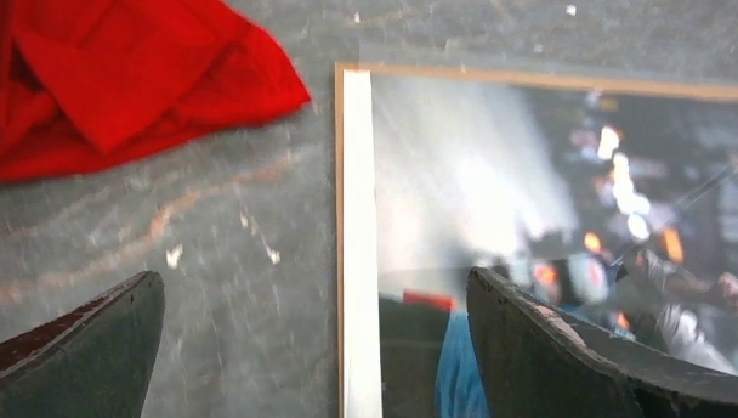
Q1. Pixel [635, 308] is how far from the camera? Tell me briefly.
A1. Pixel [635, 308] sits about 26.1 centimeters away.

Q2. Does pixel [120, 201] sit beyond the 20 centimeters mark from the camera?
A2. yes

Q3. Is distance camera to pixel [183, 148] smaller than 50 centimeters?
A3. yes

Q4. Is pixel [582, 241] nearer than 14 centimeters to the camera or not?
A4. no

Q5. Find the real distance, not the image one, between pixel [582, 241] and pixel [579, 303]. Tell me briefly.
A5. About 3.5 centimeters, straight-line.

